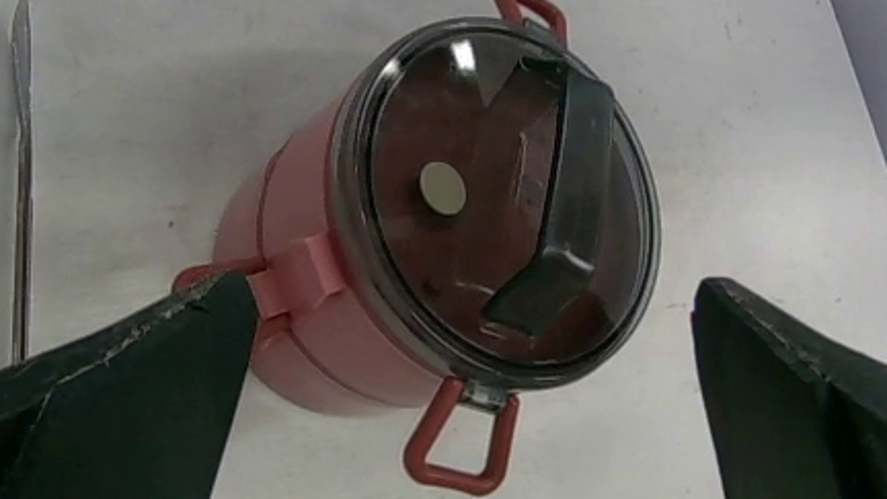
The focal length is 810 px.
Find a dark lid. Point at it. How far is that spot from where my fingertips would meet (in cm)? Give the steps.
Where the fingertips would meet: at (468, 293), depth ≈ 14.9 cm
Dark lid: at (493, 179), depth ≈ 31.3 cm
Forward = object depth - fingertip depth = 31.3 - 14.9 = 16.4 cm
Right of the fingertips ≈ 0.4 cm
Down from the fingertips ≈ -2.6 cm
Distance = sqrt(forward^2 + right^2 + down^2) = sqrt(16.4^2 + 0.4^2 + (-2.6)^2) = 16.6 cm
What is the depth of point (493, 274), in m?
0.295
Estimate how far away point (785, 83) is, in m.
0.708
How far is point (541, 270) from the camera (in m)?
0.261
